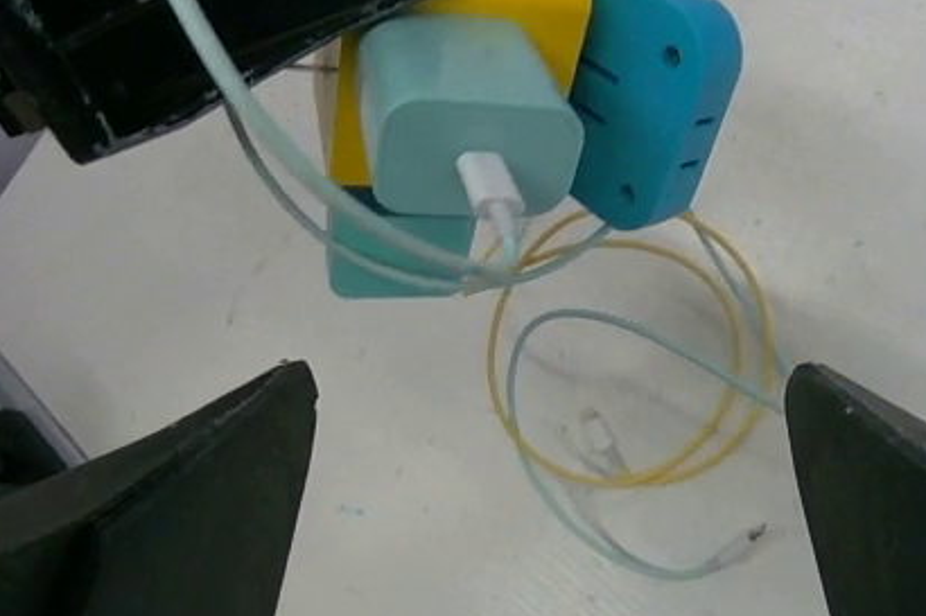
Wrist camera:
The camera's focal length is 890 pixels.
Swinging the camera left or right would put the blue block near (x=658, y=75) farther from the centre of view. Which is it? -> left
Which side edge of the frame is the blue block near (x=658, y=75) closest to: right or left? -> right
